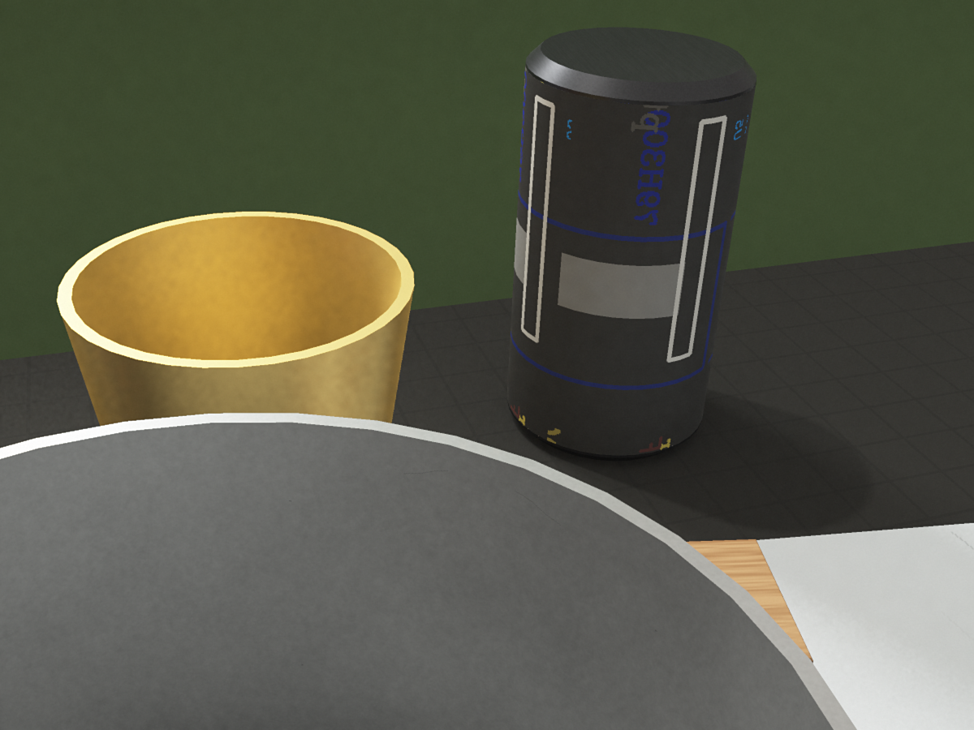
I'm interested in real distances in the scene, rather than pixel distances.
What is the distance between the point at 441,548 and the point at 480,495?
0.053 feet

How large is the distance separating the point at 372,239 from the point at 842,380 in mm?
201

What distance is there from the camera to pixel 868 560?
321 millimetres

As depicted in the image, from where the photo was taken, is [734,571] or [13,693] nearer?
[13,693]

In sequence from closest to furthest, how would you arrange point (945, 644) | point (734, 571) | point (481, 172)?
point (734, 571)
point (945, 644)
point (481, 172)

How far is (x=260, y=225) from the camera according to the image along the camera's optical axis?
30.0cm

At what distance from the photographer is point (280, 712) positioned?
0.23 meters

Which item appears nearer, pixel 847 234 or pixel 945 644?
pixel 945 644

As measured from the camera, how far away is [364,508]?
0.681 feet

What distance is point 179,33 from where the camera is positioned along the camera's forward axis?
1.963 feet

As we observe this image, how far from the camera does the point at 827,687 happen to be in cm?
15.0

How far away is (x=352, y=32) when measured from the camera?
627mm

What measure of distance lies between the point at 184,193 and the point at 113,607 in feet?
1.52

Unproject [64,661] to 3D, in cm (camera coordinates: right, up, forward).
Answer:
(-7.9, -5.6, 21.2)

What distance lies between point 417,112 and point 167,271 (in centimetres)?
39.2

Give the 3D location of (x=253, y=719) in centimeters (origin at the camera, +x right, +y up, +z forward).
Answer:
(-4.8, -7.3, 23.4)

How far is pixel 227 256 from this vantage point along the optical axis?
0.988ft

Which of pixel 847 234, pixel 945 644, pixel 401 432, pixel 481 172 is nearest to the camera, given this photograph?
pixel 401 432

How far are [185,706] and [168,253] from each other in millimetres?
119

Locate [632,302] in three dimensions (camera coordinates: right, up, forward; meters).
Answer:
(0.042, 0.018, 0.326)

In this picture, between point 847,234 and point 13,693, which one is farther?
point 847,234

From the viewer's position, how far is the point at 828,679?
28.1cm

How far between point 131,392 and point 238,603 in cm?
5.3
